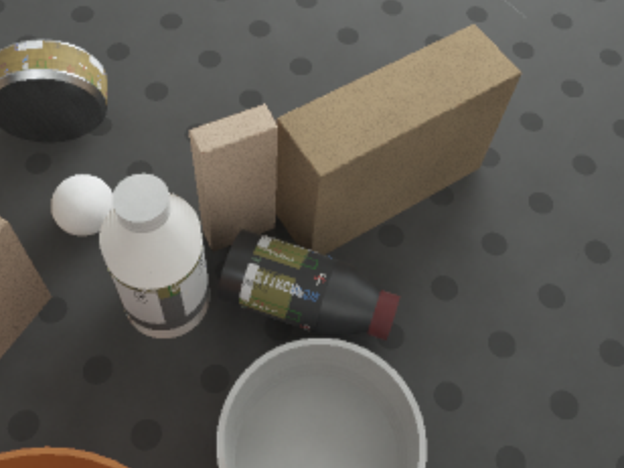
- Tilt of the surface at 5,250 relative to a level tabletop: 90°
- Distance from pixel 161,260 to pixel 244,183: 84 millimetres
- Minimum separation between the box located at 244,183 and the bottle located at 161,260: 16 millimetres
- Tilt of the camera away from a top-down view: 28°
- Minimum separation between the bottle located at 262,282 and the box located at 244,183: 7 millimetres
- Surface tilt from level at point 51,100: 90°
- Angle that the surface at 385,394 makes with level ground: 82°
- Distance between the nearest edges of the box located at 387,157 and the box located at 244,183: 5 millimetres
